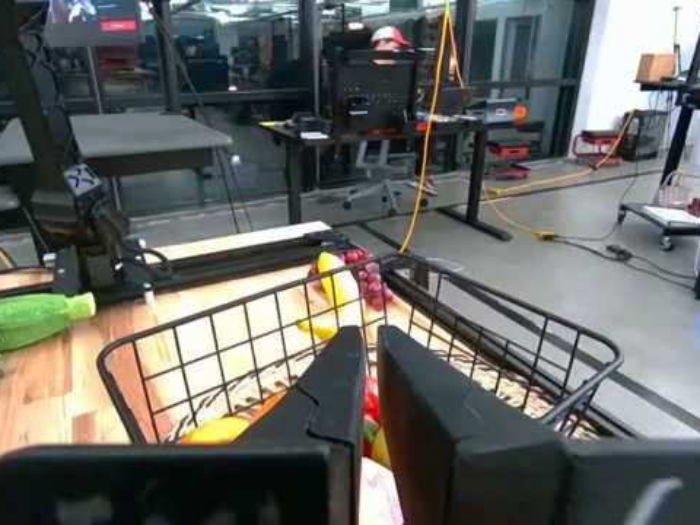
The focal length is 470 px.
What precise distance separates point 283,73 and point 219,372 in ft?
11.30

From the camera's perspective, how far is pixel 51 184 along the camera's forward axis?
54.5 centimetres

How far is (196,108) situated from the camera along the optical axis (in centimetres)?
337.3

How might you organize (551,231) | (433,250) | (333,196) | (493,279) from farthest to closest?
(333,196) → (551,231) → (433,250) → (493,279)

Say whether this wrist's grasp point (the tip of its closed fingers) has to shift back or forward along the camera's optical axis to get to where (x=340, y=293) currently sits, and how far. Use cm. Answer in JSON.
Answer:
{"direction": "forward", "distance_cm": 47.9}

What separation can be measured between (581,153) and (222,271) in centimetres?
493.0

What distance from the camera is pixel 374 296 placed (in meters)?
0.62

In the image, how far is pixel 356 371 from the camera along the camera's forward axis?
0.08 meters

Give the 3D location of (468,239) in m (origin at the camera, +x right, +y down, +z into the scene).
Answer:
(0.772, -0.148, 3.129)

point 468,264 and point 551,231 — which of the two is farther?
point 551,231

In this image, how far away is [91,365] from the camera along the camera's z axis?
1.628ft

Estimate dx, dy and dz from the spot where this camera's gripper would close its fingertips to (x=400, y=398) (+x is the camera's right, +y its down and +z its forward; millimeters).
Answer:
(3, 5, -27)

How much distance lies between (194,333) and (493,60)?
437.9 cm

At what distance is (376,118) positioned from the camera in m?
2.40

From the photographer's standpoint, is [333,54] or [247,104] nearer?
[333,54]

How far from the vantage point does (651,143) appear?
477.4cm

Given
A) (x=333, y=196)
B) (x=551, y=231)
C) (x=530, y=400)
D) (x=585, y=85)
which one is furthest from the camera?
(x=585, y=85)

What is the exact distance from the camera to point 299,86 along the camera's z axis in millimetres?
3643

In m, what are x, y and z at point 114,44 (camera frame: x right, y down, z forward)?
(-0.468, -0.433, 0.913)

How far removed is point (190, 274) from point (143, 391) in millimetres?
244

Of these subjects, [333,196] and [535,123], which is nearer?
[333,196]

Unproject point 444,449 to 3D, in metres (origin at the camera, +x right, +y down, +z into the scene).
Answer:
(0.012, 0.025, 0.063)

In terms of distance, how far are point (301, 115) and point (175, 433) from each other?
254.6cm

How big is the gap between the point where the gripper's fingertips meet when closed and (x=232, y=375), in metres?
0.41

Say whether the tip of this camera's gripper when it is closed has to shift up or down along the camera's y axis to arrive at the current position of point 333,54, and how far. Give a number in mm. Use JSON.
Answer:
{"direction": "up", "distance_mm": 999}

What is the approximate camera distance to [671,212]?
3.31 m

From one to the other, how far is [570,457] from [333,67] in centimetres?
240.7
